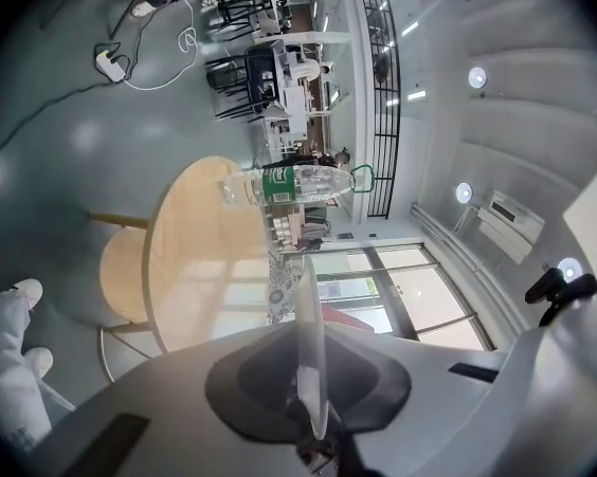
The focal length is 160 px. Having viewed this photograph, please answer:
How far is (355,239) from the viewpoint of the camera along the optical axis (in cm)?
390.8

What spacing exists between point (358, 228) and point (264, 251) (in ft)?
13.265

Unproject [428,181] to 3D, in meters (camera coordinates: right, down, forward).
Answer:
(3.704, -1.683, 3.685)

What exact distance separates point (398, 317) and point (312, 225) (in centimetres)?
271.5

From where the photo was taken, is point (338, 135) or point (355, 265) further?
point (338, 135)

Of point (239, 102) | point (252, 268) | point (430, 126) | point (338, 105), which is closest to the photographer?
point (252, 268)

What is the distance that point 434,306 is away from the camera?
244.6 centimetres

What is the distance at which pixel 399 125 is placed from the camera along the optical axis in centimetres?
316.7

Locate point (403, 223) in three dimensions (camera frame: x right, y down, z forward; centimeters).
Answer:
(312.5, -46.1, 421.2)

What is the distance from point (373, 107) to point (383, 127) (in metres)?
0.649

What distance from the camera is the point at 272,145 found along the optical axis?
3.794m

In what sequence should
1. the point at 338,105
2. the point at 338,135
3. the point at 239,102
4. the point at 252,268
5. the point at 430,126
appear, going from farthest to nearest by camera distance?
1. the point at 338,135
2. the point at 338,105
3. the point at 430,126
4. the point at 239,102
5. the point at 252,268

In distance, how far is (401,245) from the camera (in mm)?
3826

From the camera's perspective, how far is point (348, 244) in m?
3.877

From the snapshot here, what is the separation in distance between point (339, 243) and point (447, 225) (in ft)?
10.893

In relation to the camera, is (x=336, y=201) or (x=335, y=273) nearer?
(x=335, y=273)

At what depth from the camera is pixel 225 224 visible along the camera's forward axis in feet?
1.112

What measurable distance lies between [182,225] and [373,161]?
462.1cm

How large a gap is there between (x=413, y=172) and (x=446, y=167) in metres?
1.024

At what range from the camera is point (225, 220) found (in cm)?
34.0

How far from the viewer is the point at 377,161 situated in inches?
149.85

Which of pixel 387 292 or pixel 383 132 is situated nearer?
pixel 387 292

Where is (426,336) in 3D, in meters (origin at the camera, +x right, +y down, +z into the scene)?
(2.230, 1.724, 2.049)
